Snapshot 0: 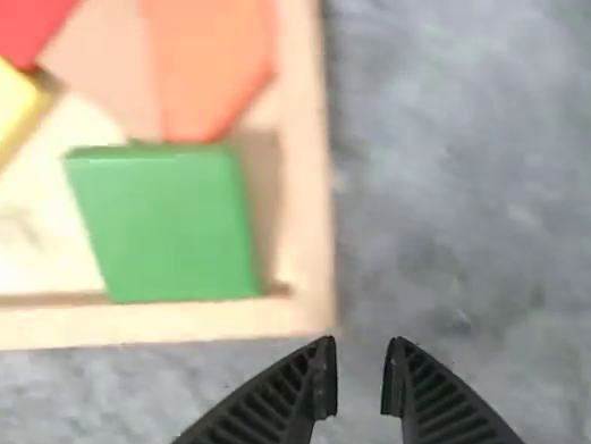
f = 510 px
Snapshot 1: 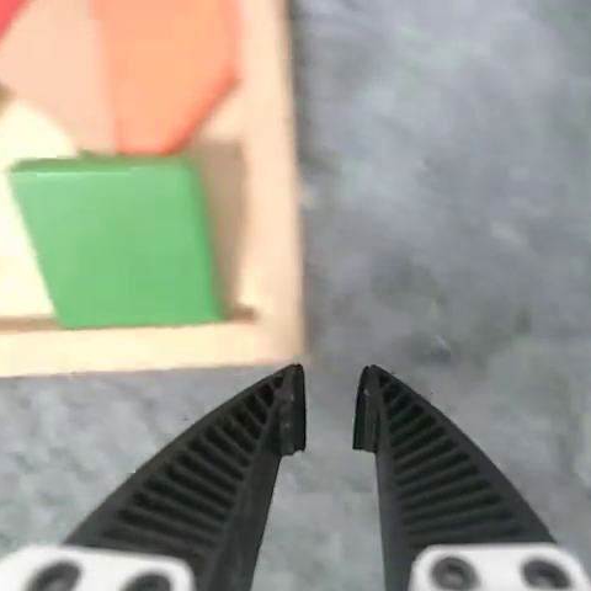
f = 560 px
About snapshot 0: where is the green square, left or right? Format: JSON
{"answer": "left"}
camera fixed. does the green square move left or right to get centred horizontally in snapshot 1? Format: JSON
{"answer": "right"}
